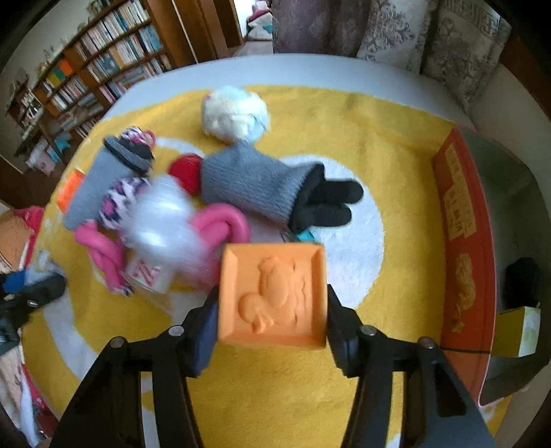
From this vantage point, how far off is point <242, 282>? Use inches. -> Maybe 4.2 in.
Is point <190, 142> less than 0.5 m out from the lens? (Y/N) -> Y
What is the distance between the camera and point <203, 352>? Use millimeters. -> Looks like 75 mm.
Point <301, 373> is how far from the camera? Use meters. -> 0.124 m.
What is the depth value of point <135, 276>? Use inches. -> 5.0 in or so.
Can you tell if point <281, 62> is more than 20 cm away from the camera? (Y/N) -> Y
